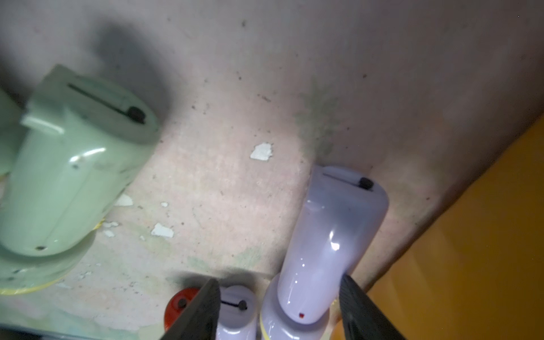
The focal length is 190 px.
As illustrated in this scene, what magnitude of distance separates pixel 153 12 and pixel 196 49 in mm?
18

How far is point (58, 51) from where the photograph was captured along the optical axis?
82mm

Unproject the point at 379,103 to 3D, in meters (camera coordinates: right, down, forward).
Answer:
(0.048, -0.031, 0.087)

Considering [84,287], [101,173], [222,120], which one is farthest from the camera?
[84,287]

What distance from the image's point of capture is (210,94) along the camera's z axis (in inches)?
3.48

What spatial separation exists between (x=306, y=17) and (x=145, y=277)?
8.35 inches

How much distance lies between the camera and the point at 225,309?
14.5 cm

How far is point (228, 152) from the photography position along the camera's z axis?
10.3 cm

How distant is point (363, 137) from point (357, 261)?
56 mm

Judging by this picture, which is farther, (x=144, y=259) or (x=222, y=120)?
(x=144, y=259)

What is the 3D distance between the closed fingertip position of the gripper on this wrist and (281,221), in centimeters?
4.0

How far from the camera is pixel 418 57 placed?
0.255 ft

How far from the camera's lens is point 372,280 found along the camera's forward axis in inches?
6.18

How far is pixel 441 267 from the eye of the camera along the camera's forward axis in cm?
10.9

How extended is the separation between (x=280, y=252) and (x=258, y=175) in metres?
0.065

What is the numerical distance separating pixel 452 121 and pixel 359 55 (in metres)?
0.054

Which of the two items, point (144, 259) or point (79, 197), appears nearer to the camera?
point (79, 197)

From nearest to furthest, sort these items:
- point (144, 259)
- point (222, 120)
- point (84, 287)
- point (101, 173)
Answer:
1. point (101, 173)
2. point (222, 120)
3. point (144, 259)
4. point (84, 287)

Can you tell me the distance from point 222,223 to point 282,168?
0.190ft

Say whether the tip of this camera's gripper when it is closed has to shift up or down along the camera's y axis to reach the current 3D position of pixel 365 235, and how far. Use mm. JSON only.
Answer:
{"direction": "up", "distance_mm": 27}

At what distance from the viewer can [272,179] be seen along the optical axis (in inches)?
4.38

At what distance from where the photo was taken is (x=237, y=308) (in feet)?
0.483

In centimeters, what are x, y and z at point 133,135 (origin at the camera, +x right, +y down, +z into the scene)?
(-5.4, -1.5, 7.4)

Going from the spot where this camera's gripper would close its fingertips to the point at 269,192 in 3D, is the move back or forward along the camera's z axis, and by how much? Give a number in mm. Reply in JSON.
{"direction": "forward", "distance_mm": 21}

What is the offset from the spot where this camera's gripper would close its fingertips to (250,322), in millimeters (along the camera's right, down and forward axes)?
(-19, 52, 49)

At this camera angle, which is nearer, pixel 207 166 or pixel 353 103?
pixel 353 103

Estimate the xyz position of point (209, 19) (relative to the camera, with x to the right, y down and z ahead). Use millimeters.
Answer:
(-25, -57, 74)
